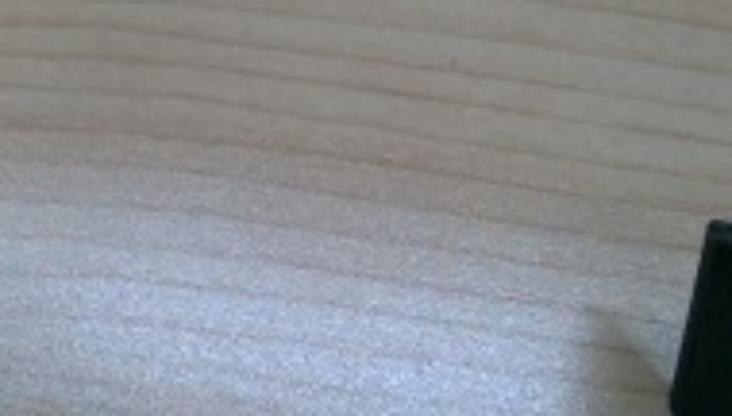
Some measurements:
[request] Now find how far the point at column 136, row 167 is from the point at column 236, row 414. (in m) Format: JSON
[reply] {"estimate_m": 0.035}
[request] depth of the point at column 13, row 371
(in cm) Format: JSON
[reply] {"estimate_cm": 9.3}
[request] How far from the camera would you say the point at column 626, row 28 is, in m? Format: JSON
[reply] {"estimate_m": 0.132}
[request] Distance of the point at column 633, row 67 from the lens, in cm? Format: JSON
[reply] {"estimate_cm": 12.9}
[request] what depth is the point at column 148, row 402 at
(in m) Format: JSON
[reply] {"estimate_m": 0.095}
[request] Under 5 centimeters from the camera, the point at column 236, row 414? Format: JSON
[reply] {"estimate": false}
